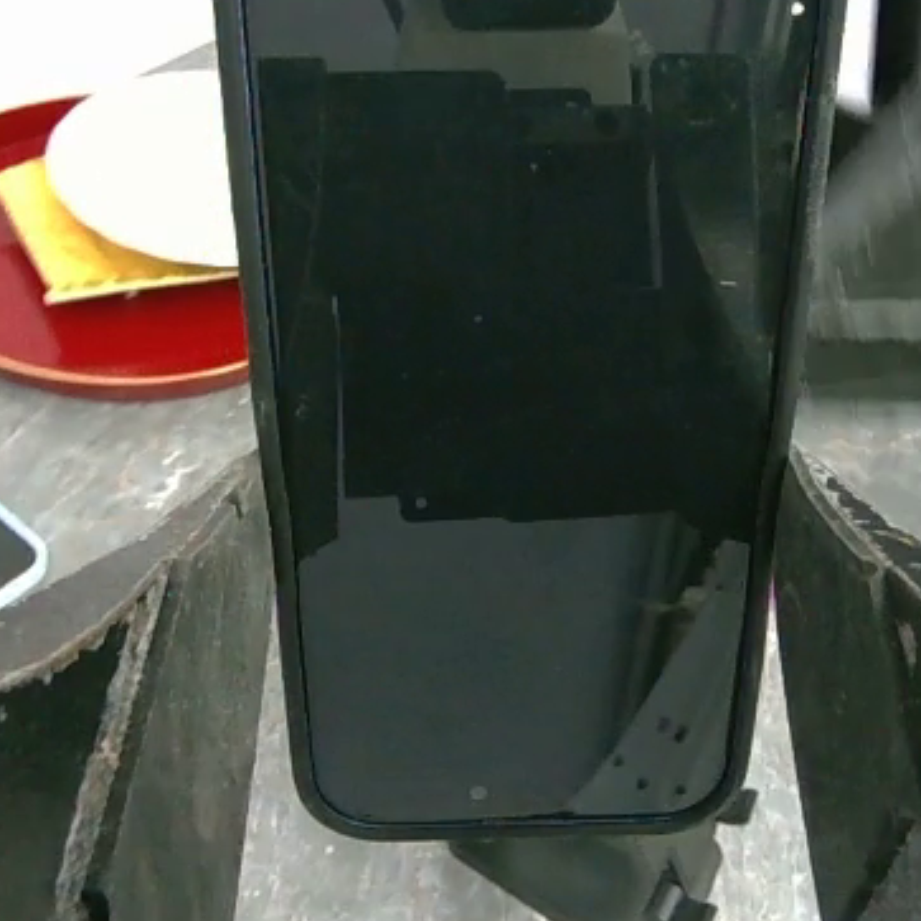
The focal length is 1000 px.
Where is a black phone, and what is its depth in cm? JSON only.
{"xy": [529, 69], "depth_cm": 11.8}
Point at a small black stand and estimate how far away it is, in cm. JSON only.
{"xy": [610, 894], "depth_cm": 43.7}
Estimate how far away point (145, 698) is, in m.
0.092
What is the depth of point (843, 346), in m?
0.205
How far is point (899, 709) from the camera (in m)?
0.097
